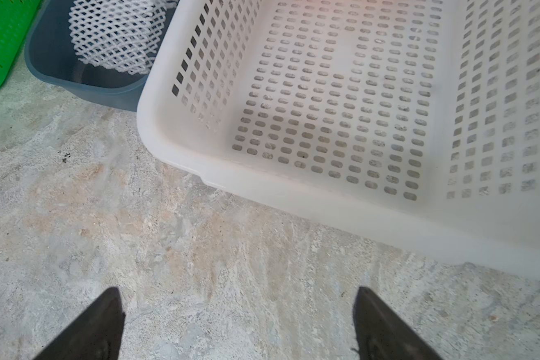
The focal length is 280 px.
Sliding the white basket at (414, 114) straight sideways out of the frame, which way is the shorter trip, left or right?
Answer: Right
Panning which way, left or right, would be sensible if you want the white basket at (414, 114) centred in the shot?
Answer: Right
